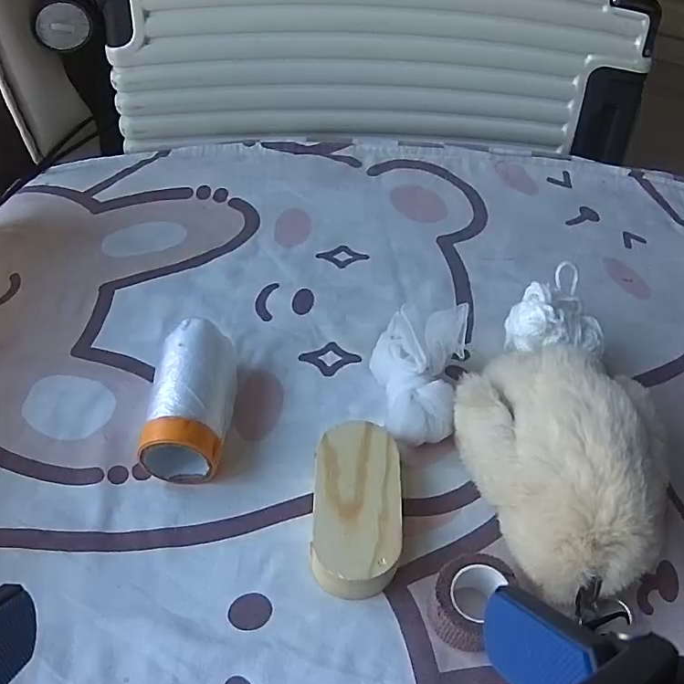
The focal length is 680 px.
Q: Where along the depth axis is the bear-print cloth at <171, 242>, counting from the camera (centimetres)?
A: approximately 50 centimetres
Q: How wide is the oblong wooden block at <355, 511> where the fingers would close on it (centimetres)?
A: approximately 4 centimetres
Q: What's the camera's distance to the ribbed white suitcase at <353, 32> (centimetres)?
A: approximately 48 centimetres
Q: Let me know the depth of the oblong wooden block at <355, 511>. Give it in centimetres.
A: approximately 33 centimetres
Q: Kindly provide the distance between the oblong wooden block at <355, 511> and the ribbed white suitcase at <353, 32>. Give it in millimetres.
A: approximately 397 millimetres
